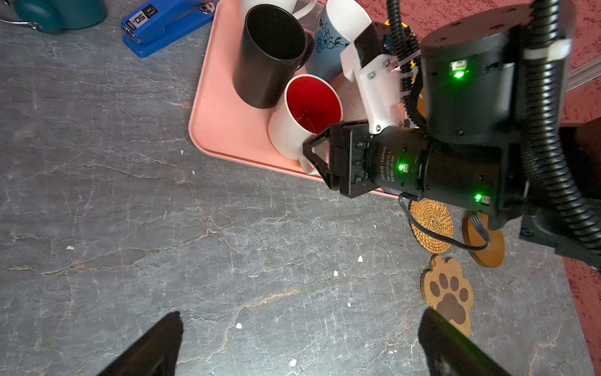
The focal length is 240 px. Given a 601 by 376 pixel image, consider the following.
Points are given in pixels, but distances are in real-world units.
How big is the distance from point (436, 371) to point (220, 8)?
0.480m

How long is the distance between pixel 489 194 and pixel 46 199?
0.394 metres

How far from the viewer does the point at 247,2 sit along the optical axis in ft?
1.115

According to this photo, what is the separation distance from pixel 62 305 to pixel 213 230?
148 mm

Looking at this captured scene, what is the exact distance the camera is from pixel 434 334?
0.280 ft

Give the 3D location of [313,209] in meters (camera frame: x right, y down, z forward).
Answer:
(0.020, 0.030, 0.365)

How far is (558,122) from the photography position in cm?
12.3

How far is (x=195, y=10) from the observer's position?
1.197 feet

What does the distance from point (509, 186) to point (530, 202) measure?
14mm

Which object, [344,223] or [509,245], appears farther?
[509,245]

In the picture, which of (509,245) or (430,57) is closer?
(430,57)

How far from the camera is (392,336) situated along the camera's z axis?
1.174 feet

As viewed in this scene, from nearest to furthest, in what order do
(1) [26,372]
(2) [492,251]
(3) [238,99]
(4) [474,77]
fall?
(4) [474,77]
(1) [26,372]
(3) [238,99]
(2) [492,251]

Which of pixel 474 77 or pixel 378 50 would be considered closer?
pixel 474 77

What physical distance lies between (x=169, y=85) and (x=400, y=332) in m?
0.469

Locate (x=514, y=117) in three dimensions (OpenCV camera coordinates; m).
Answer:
(0.123, -0.038, 0.138)

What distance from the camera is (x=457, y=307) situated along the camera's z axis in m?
0.414

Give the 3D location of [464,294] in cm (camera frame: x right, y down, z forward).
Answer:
(29.0, 17.6, 42.9)

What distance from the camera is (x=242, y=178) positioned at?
0.334m

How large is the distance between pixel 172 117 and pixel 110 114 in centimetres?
6.6

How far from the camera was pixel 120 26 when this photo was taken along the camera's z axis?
12.81 inches

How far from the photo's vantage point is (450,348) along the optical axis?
0.251 feet

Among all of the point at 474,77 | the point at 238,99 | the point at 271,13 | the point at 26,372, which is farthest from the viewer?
the point at 238,99
